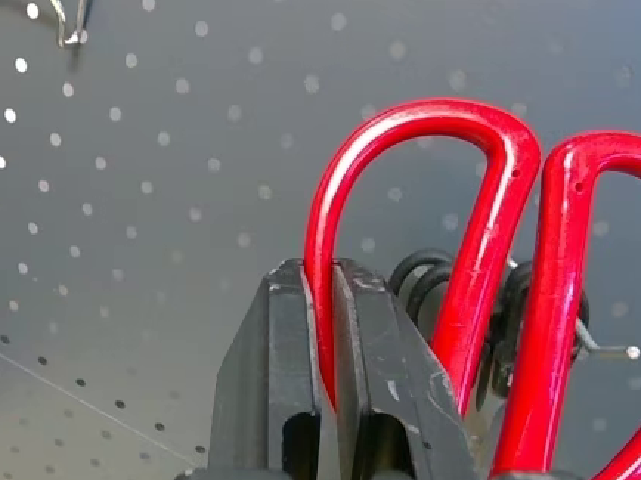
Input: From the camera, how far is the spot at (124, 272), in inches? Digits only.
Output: 10.5
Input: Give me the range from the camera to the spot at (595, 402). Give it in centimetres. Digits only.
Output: 24.4
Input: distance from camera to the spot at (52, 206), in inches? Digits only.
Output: 10.4
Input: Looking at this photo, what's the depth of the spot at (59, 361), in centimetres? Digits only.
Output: 29.4
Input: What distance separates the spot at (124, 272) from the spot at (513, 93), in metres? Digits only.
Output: 0.183
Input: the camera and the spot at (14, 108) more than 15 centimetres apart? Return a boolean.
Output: True
